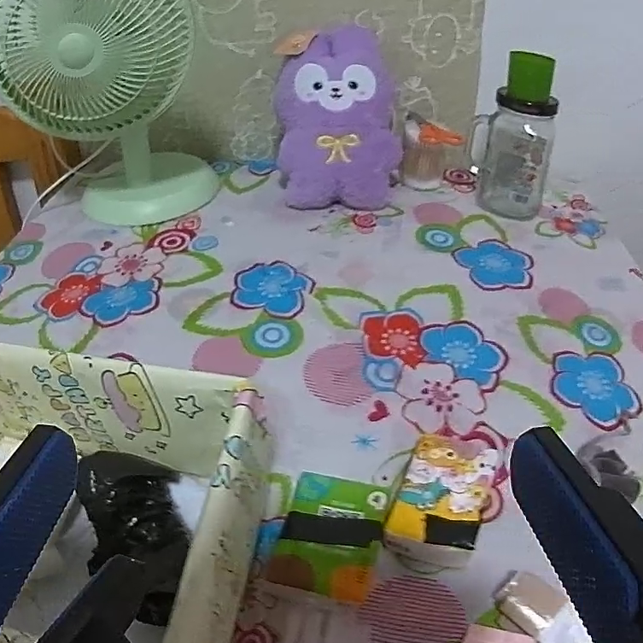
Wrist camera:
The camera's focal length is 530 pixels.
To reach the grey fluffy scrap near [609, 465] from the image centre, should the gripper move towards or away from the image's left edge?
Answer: away from
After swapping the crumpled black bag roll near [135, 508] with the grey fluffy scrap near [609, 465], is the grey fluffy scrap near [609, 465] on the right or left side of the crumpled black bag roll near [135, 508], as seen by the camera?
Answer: left
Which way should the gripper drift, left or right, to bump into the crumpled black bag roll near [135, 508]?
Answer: left
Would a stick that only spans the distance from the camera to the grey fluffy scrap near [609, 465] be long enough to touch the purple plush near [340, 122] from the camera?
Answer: no
